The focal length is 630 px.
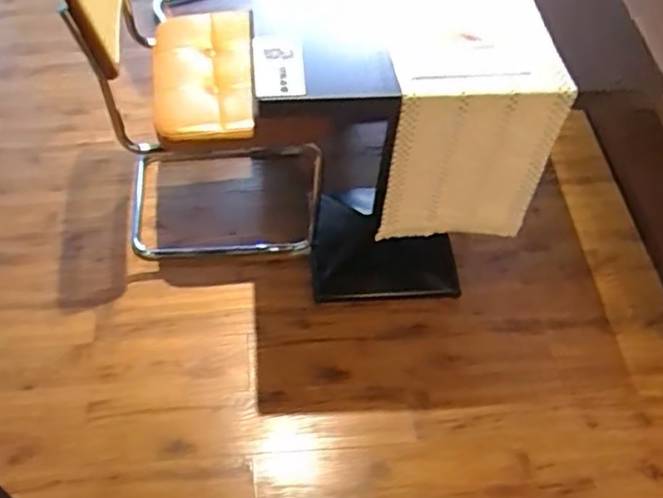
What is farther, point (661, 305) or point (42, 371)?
point (661, 305)

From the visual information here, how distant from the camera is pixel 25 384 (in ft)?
4.737

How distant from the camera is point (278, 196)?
1.843m

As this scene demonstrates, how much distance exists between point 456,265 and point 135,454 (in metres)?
0.924

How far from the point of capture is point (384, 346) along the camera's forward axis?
1.569 m

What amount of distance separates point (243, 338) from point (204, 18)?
78.4 cm

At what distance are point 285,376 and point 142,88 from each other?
1.230 metres

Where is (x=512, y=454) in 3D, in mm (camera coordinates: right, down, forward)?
(410, 472, 1407)

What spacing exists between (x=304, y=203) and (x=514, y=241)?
0.582 meters

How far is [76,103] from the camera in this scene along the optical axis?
6.493 ft

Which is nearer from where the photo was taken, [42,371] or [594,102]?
[594,102]

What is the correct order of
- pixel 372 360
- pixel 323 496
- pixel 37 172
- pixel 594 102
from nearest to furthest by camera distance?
1. pixel 594 102
2. pixel 323 496
3. pixel 372 360
4. pixel 37 172

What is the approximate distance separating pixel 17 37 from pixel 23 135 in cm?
45.0

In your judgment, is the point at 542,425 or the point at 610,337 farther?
the point at 610,337

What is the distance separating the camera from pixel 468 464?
1387 mm

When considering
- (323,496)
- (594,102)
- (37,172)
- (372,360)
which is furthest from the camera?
(37,172)

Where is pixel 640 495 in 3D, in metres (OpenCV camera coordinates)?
(0.673, 0.545, 1.358)

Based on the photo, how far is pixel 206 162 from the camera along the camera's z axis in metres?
1.879

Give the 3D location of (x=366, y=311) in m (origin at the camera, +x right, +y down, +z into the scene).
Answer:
(0.085, 0.169, 1.627)

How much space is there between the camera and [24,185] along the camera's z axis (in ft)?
6.110

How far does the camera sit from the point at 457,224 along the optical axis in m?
1.308

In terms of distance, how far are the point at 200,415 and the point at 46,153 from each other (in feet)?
3.222

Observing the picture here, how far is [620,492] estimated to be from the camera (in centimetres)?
135.7
